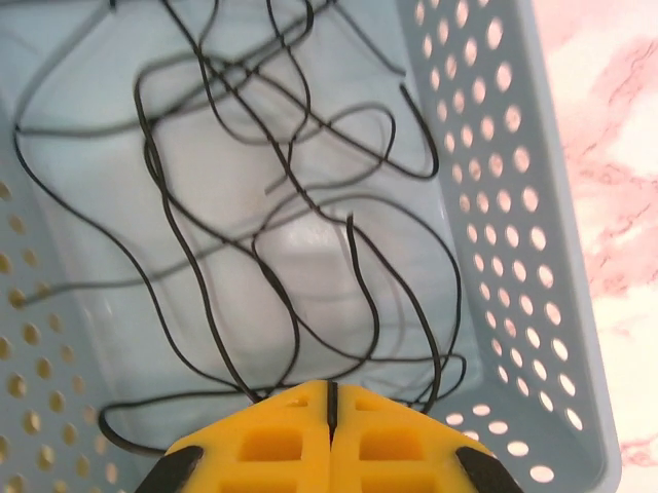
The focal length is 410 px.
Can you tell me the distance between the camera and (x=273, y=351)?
208mm

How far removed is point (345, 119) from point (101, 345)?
0.537ft

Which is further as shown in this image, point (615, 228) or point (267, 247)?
point (615, 228)

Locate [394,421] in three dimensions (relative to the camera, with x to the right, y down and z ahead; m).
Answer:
(0.012, 0.031, 0.072)

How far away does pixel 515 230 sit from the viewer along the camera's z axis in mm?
162

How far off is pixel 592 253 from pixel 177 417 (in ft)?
0.80

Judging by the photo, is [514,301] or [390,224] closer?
[514,301]

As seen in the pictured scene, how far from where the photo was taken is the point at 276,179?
20.0cm

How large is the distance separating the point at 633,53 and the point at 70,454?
1.104 feet

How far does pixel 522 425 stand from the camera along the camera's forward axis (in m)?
0.18

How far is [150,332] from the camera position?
0.655 feet

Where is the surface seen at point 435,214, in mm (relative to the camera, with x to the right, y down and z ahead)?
(55, -19, 211)

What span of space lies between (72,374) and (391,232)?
161 millimetres

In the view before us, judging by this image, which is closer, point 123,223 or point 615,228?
point 123,223

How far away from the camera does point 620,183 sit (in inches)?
8.96

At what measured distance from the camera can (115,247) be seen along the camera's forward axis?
0.636 ft

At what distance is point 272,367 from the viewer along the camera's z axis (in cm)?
20.9
